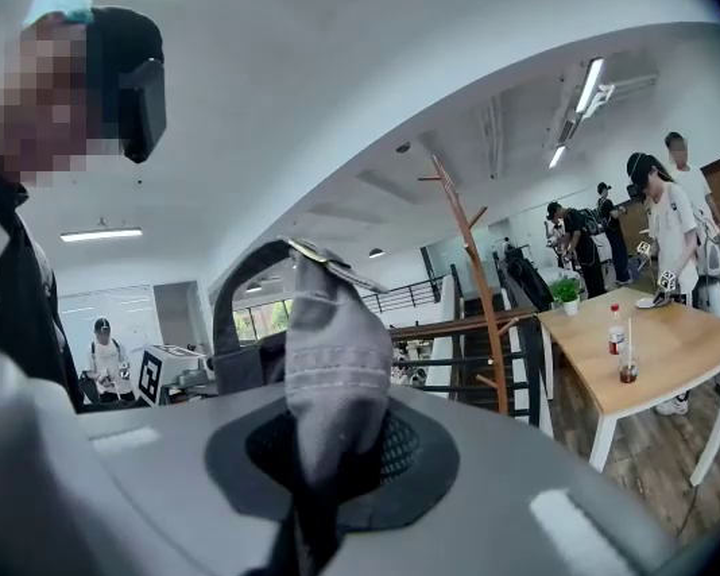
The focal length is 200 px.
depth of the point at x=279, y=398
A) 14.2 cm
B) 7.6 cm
B
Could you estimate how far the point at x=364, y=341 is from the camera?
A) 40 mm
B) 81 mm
B
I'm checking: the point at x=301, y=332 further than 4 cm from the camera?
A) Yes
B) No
A
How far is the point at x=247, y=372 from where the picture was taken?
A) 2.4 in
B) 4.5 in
B
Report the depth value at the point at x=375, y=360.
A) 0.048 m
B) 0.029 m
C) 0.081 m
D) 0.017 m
C
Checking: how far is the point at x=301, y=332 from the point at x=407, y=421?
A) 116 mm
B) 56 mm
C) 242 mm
B
